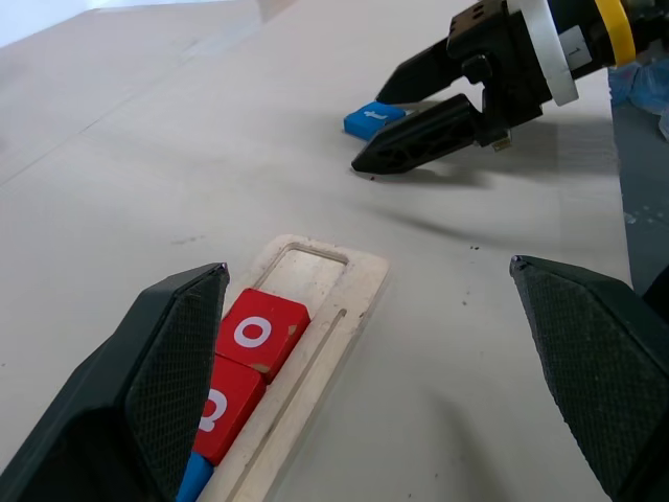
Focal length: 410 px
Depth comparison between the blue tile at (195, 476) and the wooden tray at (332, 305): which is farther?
wooden tray
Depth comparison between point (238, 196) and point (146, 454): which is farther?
point (238, 196)
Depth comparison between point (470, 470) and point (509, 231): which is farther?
point (509, 231)
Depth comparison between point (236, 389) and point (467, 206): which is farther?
point (467, 206)
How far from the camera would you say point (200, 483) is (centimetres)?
12.5
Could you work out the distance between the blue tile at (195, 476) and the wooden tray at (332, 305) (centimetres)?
7.8
